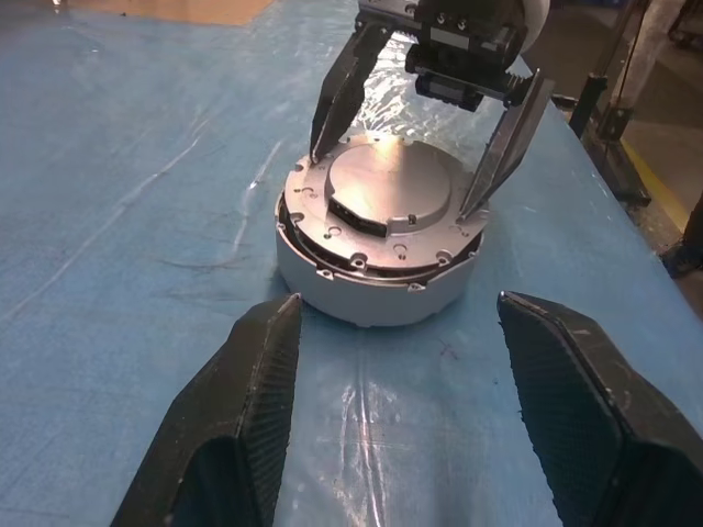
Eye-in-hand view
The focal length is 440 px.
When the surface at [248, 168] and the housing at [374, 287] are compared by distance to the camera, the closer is the housing at [374, 287].
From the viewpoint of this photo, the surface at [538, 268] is 8.8in away.
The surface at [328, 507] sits 5.3in from the camera.
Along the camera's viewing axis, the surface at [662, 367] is 7.2in out.
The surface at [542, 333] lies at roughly 3.2in from the camera.
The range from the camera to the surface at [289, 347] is 3.5in.
